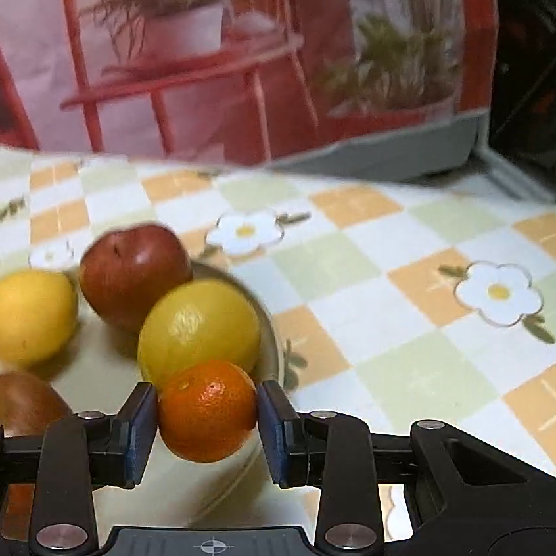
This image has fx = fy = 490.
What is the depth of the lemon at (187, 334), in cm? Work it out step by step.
Real size ≈ 5.7 cm
Edges: (137, 347), (258, 317)
Size in the image = √((258 - 137)² + (347 - 317)²) = 125 px
Distance from the camera = focal length · real size / size in the image = 490 · 5.7 / 125 = 22.3 cm
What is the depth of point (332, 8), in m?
0.812
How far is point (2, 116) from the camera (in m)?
0.780
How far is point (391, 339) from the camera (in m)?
0.250
